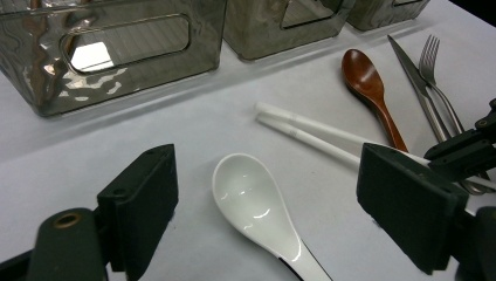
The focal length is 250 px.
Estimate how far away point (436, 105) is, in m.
0.271
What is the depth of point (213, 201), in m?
0.168
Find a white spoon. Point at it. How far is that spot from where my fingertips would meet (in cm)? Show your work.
Where the fingertips would meet: at (269, 157), depth ≈ 11.4 cm
White spoon: at (263, 211), depth ≈ 16.1 cm
Forward = object depth - fingertip depth = 16.1 - 11.4 = 4.7 cm
Right of the fingertips ≈ 0.0 cm
Down from the fingertips ≈ 3.7 cm
Straight-line distance = √(forward² + right² + down²) = √(4.7² + 0.0² + 3.7²) = 6.0 cm
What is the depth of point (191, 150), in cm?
18.8
